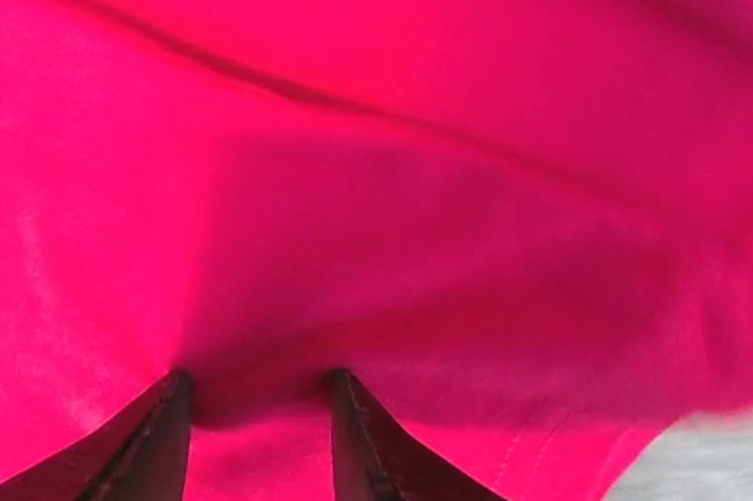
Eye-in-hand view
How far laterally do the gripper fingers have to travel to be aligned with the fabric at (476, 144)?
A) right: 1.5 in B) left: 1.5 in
A

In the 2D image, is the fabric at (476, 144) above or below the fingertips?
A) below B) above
B

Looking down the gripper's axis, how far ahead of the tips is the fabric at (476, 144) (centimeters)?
1.8 cm

